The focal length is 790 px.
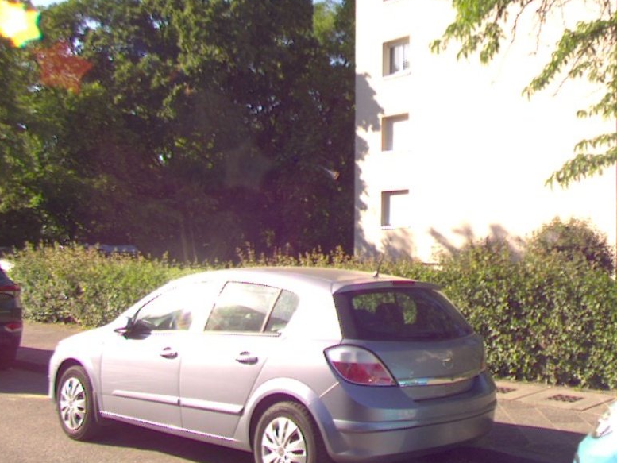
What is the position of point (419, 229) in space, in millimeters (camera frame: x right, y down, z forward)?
(3995, -47, 27985)

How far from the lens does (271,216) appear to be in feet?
120

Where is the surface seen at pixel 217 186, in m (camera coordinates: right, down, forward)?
(-3.98, -1.93, 35.85)

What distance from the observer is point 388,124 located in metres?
29.9

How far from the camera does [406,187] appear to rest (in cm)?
2860

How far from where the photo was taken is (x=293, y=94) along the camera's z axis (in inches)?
1631

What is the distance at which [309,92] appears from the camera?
3706cm

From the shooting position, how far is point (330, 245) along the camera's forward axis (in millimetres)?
38791

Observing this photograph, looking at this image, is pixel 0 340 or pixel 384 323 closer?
pixel 384 323

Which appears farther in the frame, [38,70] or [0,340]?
[38,70]

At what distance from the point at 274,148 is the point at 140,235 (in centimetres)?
888

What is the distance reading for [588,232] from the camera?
18.5m

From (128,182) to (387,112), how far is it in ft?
35.2

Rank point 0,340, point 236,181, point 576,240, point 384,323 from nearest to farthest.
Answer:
1. point 384,323
2. point 0,340
3. point 576,240
4. point 236,181

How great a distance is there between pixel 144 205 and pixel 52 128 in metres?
4.60

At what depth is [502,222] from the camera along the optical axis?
24.9 m

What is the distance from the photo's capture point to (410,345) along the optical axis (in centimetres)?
491

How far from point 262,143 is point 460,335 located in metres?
34.2

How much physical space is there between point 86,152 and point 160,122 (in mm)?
4111

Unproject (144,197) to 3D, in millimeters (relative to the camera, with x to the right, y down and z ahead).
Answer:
(-6803, -1379, 34357)

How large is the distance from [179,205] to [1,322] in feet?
73.3

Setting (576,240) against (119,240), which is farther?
(119,240)

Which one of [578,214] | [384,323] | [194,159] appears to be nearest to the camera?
[384,323]
